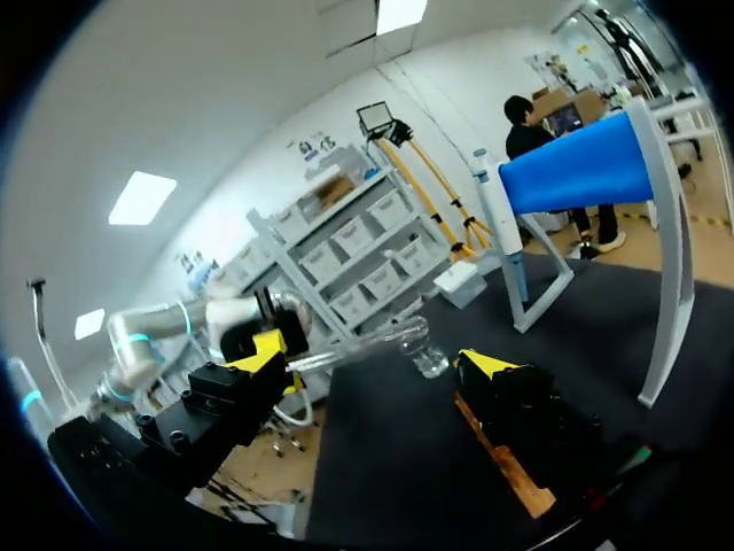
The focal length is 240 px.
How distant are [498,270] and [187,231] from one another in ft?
10.236

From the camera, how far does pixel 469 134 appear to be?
228.6cm

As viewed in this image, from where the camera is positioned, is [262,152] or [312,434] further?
[262,152]

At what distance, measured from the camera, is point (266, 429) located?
6.989 ft

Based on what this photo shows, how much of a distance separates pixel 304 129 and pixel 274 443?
325.1 centimetres

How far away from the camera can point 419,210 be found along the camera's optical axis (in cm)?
188.9

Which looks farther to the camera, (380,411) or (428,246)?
(428,246)

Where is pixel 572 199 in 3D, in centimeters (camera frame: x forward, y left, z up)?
(16.9, -19.8, 6.8)

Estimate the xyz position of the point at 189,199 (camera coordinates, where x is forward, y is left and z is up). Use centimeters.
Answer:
(211.3, 208.4, 79.0)

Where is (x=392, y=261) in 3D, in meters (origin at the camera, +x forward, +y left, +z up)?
(1.961, -0.170, 0.058)

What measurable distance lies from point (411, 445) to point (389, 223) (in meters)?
1.714

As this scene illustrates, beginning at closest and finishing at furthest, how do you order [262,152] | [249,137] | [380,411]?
[380,411]
[249,137]
[262,152]

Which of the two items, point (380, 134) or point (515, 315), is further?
point (380, 134)

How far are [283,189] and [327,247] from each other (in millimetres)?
941

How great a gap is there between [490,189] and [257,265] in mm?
2003

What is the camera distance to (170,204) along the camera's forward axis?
1882mm

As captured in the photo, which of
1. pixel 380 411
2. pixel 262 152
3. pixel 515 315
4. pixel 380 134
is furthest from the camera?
pixel 262 152

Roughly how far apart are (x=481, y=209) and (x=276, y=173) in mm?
2198

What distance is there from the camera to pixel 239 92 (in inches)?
53.97

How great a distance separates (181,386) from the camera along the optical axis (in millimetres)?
2030

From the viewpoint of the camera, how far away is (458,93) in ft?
7.301

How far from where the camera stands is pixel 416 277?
1.948 metres

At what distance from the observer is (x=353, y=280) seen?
2.291 metres
